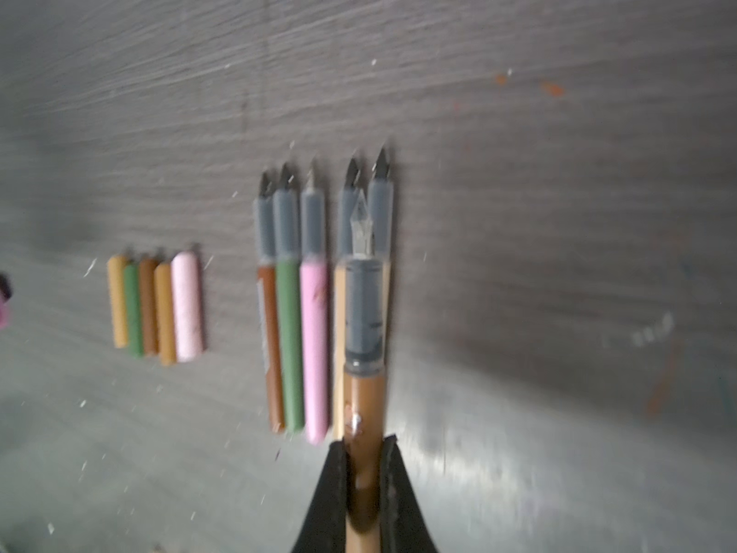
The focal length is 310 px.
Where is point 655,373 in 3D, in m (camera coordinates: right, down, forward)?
(0.090, 0.028, 0.098)

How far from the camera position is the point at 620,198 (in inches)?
3.87

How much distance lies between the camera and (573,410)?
4.25 inches

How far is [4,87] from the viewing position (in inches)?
11.17

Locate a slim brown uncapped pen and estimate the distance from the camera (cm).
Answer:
(364, 397), 8.2 cm

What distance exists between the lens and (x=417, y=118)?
0.123 meters

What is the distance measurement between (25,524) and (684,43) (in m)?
0.657

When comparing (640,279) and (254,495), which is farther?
(254,495)

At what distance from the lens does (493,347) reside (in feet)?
0.385

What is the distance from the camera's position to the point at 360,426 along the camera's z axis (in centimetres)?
8.2

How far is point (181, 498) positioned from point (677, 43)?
0.325m

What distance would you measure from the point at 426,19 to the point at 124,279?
220 millimetres

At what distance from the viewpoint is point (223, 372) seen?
0.601 feet

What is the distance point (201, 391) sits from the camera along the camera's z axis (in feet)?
0.634

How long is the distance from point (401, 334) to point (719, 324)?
9.8 cm

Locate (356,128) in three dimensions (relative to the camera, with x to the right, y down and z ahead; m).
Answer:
(-0.006, -0.060, 0.134)

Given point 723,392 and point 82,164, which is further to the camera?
point 82,164

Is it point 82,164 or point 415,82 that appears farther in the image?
point 82,164
